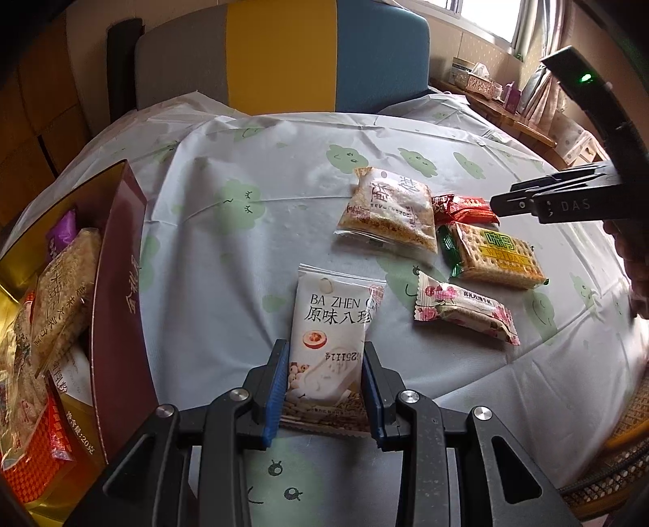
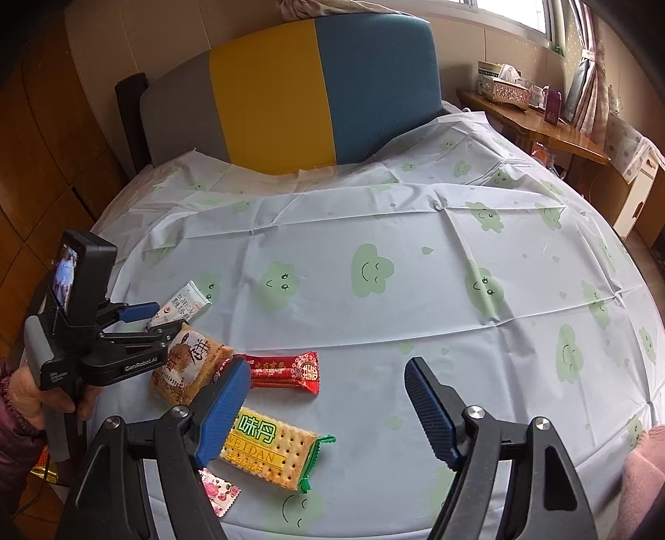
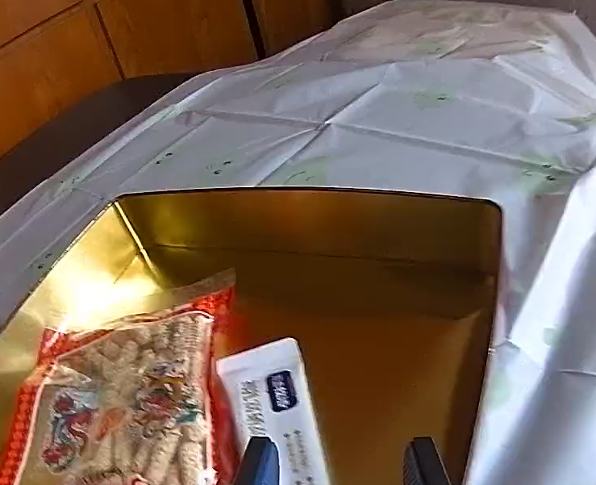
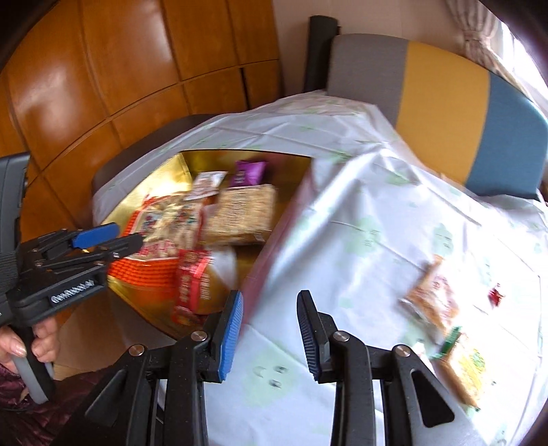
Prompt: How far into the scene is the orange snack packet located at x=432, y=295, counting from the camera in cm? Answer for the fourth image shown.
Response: about 17 centimetres

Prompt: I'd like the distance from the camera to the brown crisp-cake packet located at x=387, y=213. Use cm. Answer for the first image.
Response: about 17 centimetres

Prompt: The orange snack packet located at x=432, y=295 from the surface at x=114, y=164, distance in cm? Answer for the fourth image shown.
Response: about 93 centimetres

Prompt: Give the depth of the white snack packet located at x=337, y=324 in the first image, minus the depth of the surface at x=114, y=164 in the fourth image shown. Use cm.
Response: -48 centimetres

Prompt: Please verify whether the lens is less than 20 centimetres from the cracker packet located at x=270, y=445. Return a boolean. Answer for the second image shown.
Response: true

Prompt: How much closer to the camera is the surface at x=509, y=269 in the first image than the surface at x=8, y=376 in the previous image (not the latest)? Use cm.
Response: 12 centimetres

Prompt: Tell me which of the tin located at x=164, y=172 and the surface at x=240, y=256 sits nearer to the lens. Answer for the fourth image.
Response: the surface at x=240, y=256

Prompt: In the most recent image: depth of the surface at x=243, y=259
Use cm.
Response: about 23 centimetres

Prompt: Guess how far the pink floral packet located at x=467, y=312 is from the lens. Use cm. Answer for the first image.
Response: about 13 centimetres

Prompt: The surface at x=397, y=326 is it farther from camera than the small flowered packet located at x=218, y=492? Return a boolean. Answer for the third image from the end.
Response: true

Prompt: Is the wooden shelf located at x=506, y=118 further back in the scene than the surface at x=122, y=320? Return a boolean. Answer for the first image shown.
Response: true

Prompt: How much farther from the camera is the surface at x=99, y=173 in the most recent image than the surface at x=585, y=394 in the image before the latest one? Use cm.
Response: 39 centimetres

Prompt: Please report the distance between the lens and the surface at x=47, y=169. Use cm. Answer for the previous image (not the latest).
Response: about 62 centimetres

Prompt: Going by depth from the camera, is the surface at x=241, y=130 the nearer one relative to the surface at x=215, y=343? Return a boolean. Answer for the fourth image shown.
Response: false

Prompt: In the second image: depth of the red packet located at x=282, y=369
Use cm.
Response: about 20 centimetres

